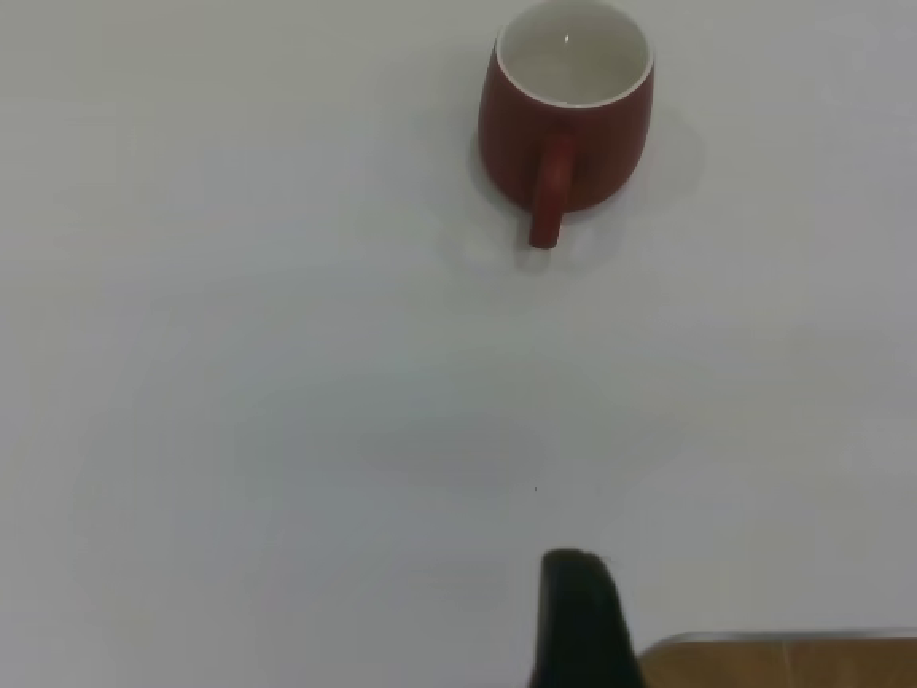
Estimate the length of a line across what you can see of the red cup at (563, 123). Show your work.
Real size ~ 9.1 cm
Edges: (480, 107), (646, 140)
Size in the image = sqrt((646 - 480)**2 + (140 - 107)**2) = 169 px
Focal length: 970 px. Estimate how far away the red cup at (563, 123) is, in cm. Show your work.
Depth = focal length * real size / size in the image = 970 * 9.1 / 169 = 52.2 cm
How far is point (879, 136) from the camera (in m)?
0.572
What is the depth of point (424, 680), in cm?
43.7
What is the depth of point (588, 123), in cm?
48.7
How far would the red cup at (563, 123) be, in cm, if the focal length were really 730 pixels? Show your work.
Depth = focal length * real size / size in the image = 730 * 9.1 / 169 = 39.3 cm
